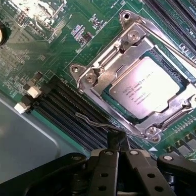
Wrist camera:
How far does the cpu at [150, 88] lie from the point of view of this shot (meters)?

0.152 meters

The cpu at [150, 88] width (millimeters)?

43 millimeters

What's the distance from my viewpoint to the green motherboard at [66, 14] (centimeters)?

14.4 centimeters

